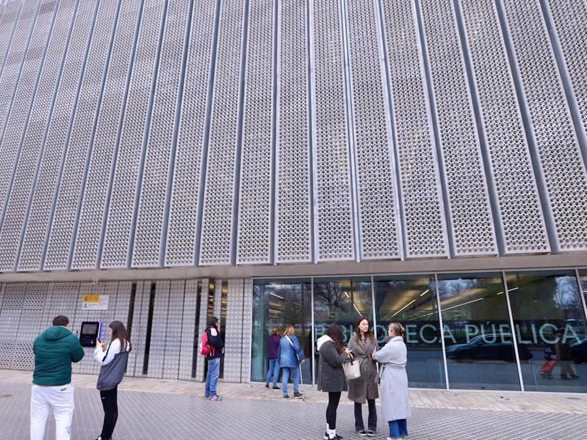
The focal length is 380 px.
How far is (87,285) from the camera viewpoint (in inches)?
550

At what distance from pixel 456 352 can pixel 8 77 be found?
20549mm

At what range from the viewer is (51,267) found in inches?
497

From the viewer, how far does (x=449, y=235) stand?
1007 centimetres

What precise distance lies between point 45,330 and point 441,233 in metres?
8.84

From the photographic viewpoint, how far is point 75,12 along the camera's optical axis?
1681 cm

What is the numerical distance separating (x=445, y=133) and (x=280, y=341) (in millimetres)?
7429

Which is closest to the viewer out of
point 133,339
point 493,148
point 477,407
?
point 477,407

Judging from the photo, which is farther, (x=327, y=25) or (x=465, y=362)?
(x=327, y=25)

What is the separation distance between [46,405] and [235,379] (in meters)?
7.69

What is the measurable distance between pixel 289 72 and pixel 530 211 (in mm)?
8356

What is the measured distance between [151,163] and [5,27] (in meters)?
12.4

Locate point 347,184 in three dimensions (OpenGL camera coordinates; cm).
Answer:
(155, 104, -1101)

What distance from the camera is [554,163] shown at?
996cm

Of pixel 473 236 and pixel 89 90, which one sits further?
pixel 89 90

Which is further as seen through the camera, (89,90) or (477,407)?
(89,90)

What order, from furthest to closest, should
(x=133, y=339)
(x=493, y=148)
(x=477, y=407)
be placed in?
(x=133, y=339) → (x=493, y=148) → (x=477, y=407)

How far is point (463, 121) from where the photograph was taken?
1088cm

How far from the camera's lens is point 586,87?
10441mm

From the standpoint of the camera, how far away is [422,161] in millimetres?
10760

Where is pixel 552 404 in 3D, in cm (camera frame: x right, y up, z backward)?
(597, -426, -896)

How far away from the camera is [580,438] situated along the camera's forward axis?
6.15m

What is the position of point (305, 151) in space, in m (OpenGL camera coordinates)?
(0.36, 2.10, -11.66)
